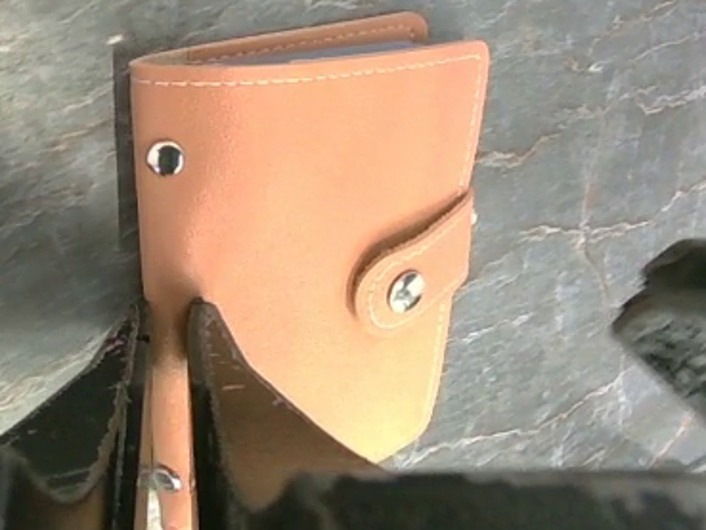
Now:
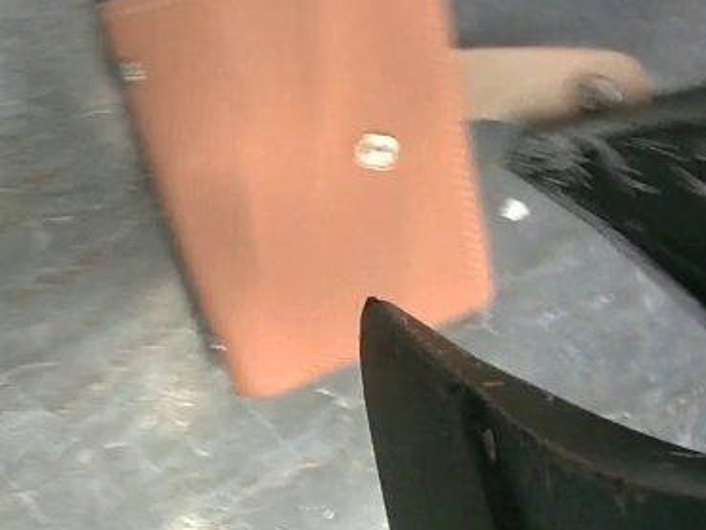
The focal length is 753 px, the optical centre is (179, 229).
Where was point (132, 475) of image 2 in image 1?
out of view
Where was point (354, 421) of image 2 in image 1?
hidden
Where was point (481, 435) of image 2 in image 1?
on the gripper
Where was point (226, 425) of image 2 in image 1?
hidden
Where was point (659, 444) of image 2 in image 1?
on the gripper
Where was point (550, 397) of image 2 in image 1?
on the gripper
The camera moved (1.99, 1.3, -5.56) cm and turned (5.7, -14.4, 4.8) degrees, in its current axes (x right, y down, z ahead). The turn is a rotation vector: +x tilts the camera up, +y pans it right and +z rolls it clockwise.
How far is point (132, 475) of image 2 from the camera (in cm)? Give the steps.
In image 1: out of view, so can't triangulate
Depth ~ 20.9 cm
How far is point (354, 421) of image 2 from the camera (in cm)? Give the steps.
In image 1: hidden, so can't triangulate
Depth ~ 22.7 cm
